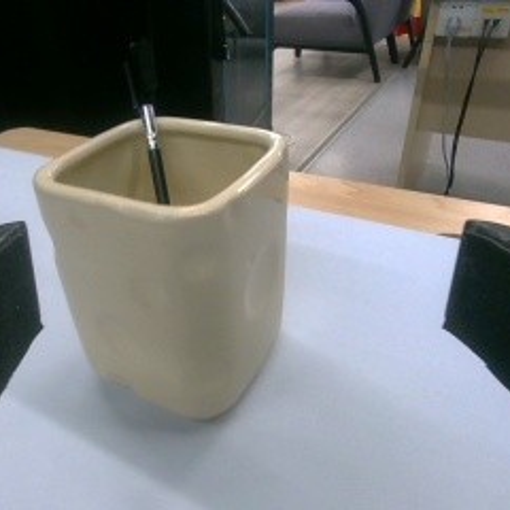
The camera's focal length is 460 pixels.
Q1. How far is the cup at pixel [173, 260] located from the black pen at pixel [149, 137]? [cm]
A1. 8 centimeters

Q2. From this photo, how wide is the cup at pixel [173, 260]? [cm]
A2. 10 centimeters

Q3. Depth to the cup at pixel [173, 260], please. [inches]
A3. 6 inches

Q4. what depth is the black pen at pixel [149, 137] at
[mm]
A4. 210 millimeters

